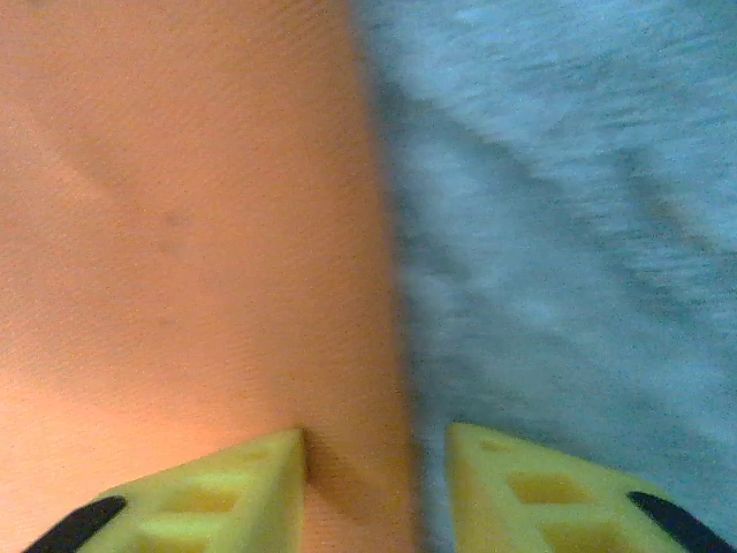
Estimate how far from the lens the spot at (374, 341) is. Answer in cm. 9.4
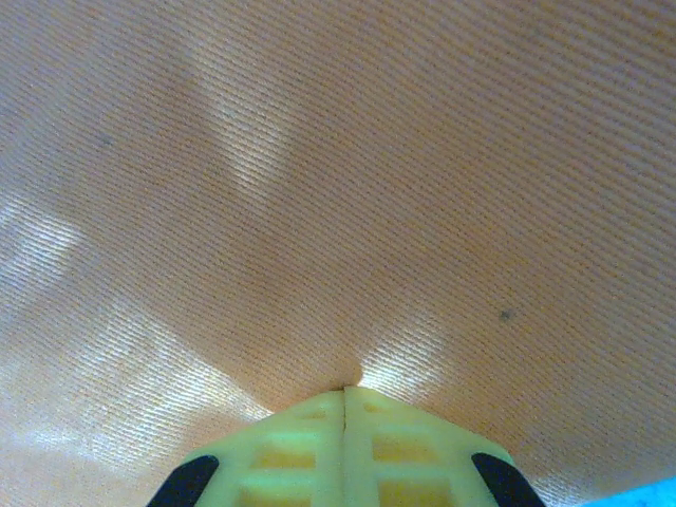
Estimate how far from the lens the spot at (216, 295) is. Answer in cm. 9.3
